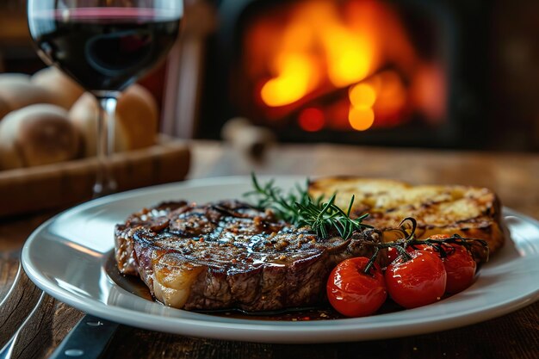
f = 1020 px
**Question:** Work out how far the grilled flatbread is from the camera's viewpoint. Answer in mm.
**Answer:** 617

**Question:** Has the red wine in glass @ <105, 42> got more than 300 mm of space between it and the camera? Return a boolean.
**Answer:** true

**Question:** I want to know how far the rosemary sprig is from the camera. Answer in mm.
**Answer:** 551

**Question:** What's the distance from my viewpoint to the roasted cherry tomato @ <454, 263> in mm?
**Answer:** 517

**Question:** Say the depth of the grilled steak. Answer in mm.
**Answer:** 502

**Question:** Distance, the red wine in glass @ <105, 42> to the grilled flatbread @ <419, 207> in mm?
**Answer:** 228

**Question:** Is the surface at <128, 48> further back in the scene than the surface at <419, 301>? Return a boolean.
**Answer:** true

